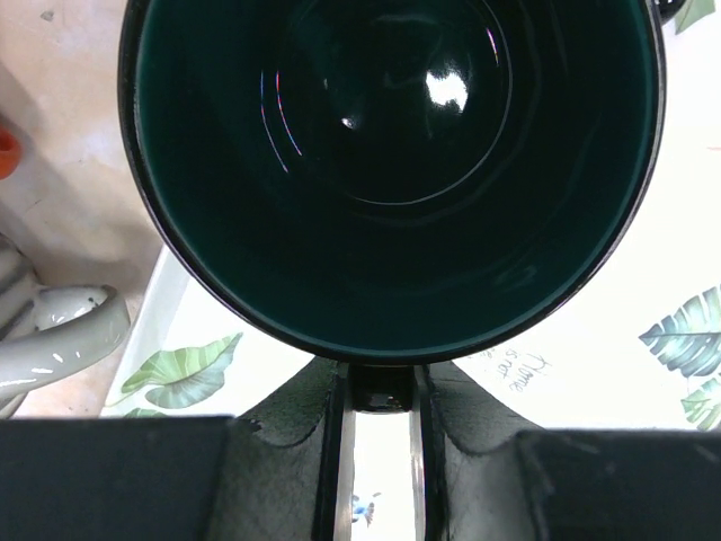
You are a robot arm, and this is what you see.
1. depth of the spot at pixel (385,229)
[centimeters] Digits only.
14.2
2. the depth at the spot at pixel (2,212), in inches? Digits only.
7.4
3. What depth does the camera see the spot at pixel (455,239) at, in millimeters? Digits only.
132
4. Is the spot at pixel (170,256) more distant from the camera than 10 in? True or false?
False
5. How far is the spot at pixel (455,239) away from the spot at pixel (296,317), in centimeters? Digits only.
5.1
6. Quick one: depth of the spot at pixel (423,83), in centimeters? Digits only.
14.3
